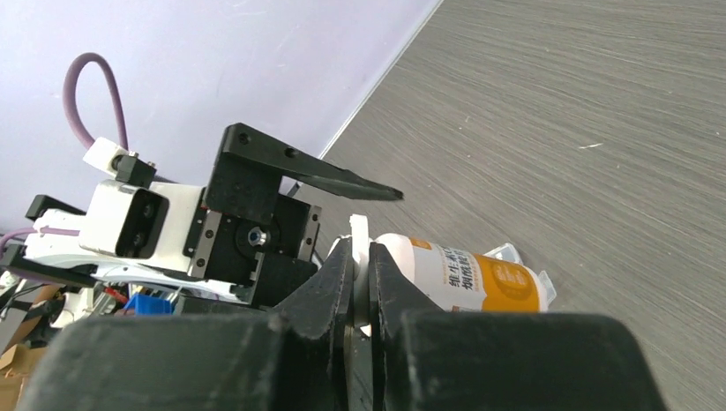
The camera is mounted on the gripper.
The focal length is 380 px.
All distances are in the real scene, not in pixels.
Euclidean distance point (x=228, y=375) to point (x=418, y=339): 1.6 cm
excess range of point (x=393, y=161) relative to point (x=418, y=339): 61.9 cm
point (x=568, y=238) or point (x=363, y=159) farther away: point (x=363, y=159)
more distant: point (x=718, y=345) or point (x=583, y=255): point (x=583, y=255)
